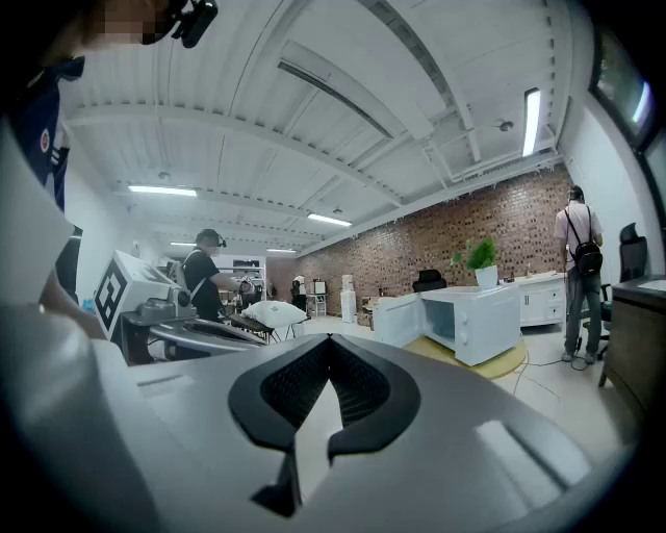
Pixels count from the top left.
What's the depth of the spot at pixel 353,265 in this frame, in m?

4.55 meters

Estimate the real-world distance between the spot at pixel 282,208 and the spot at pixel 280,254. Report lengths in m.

2.85 meters

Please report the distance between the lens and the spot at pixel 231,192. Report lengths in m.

2.63 meters

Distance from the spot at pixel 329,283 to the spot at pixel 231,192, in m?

3.96 meters

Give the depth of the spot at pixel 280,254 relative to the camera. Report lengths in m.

5.97 meters

